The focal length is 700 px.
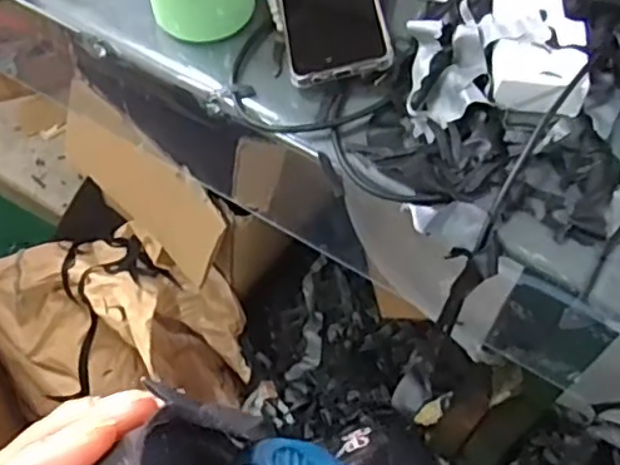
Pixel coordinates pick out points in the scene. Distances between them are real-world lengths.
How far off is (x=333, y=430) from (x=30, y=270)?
0.519 meters

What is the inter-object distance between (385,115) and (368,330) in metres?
0.568

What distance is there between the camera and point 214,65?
59.8 cm

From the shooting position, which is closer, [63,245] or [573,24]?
[573,24]

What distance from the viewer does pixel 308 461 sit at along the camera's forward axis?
0.198 metres

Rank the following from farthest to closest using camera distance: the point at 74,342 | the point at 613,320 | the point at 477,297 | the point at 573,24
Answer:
the point at 74,342
the point at 477,297
the point at 573,24
the point at 613,320

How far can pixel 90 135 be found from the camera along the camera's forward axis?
0.998 m

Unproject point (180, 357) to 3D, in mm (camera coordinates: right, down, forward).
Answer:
(-199, 192, 1089)

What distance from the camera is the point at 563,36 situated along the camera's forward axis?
1.727 ft

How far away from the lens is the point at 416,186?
1.601ft

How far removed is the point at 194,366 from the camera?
1.097 m

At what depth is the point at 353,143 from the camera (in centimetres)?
51.2

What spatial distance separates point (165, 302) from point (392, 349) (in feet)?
1.158

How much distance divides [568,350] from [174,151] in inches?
20.79

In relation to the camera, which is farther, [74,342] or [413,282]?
[74,342]

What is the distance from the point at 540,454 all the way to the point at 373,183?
675 mm

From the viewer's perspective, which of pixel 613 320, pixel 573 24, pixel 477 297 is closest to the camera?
pixel 613 320

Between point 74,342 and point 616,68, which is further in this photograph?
point 74,342

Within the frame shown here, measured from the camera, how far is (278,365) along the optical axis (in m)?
1.114

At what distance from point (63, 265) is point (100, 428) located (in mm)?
896

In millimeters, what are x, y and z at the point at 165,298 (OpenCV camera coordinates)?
(-223, 102, 1091)

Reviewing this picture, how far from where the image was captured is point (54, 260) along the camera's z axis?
3.401 feet

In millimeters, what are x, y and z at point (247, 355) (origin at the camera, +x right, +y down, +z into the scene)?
(-97, 189, 1096)
